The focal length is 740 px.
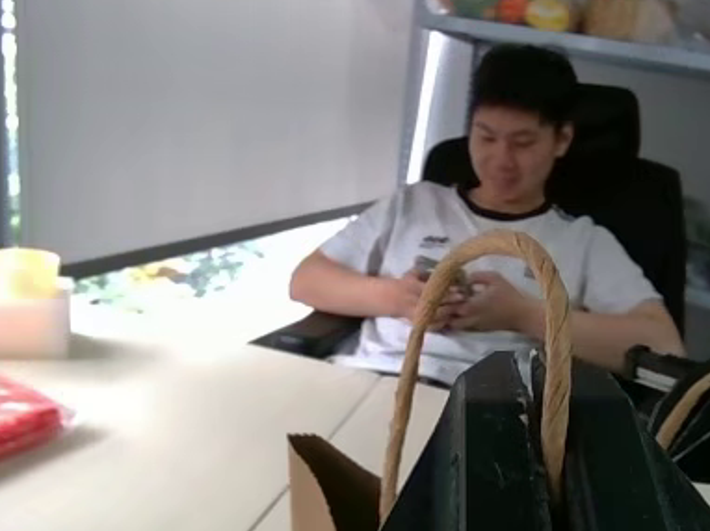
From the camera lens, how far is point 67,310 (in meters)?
0.727

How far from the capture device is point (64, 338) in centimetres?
74.2

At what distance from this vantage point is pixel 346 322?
1244mm

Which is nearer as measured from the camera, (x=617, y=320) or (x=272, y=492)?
(x=272, y=492)

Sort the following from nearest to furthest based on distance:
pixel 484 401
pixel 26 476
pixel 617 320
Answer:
1. pixel 484 401
2. pixel 26 476
3. pixel 617 320

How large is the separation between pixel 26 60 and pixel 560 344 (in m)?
1.081

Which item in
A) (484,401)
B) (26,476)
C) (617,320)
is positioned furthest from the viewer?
(617,320)

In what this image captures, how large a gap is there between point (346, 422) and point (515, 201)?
691 mm

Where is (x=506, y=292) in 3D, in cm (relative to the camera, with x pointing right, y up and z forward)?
(22.8, -4.0, 109.0)

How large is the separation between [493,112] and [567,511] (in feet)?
3.781

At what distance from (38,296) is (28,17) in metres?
0.482

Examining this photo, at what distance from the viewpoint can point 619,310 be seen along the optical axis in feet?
3.588

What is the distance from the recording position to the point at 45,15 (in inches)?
40.79

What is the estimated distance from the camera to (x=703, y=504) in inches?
2.48

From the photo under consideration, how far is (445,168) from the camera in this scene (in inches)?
55.69

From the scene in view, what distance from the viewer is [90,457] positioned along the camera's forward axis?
1.862ft

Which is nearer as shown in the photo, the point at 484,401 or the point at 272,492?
the point at 484,401

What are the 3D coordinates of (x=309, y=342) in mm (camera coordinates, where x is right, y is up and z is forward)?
(-68, -120, 1147)

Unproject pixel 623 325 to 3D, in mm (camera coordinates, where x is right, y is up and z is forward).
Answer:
(400, -89, 1053)

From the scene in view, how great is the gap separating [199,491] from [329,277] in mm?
746

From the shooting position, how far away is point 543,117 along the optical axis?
1.147 meters

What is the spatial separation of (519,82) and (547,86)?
44mm

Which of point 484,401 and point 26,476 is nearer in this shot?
point 484,401
